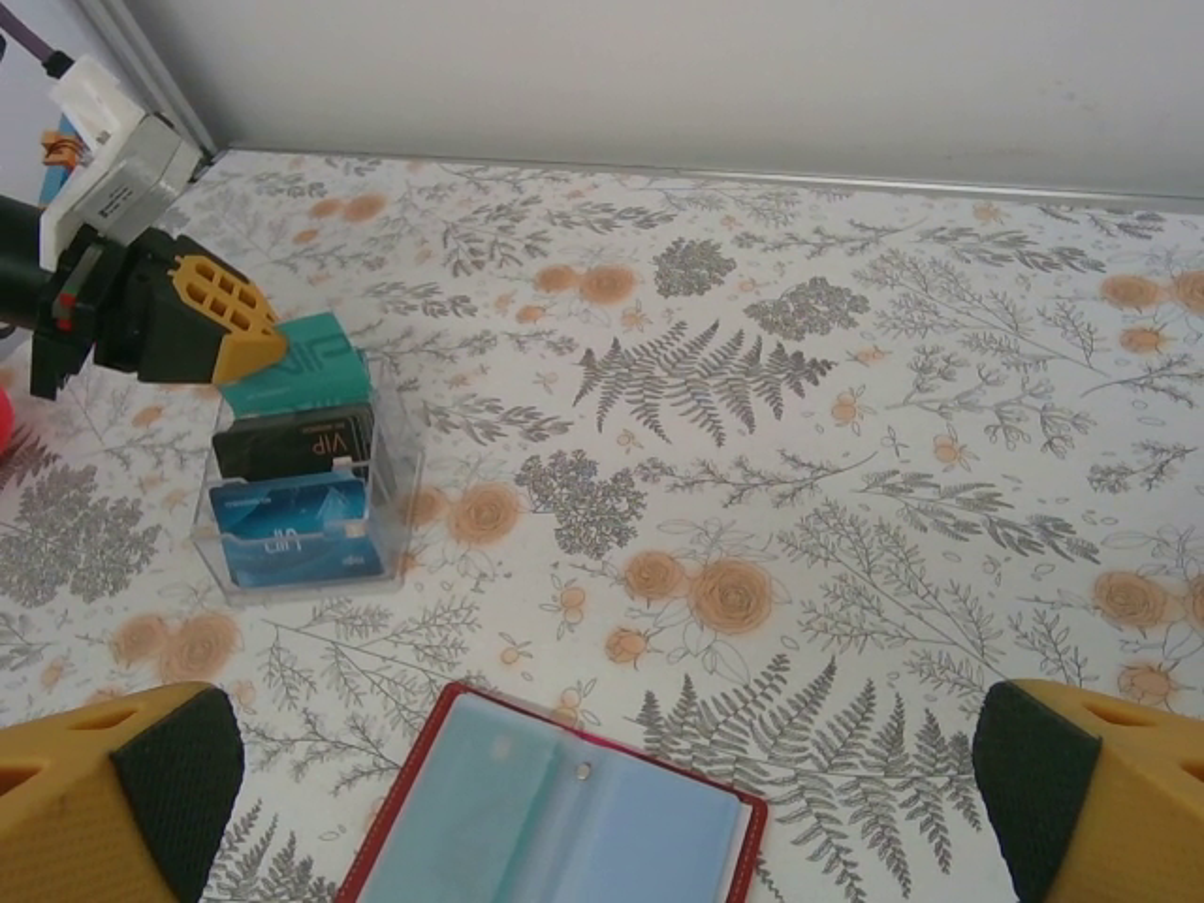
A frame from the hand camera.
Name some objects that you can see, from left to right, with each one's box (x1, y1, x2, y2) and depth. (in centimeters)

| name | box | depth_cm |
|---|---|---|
| clear plastic box | [192, 359, 423, 606] | 41.3 |
| blue card | [211, 470, 384, 589] | 39.8 |
| black card | [213, 404, 372, 482] | 41.0 |

